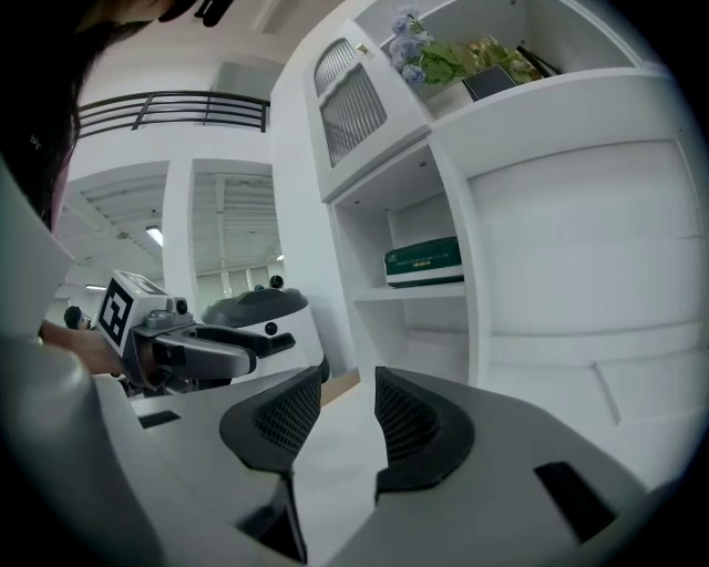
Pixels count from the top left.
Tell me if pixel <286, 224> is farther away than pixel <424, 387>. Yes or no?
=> Yes.
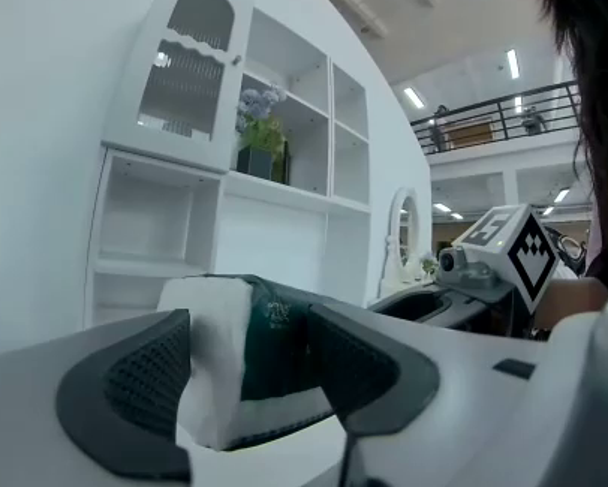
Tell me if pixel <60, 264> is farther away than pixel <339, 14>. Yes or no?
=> No.
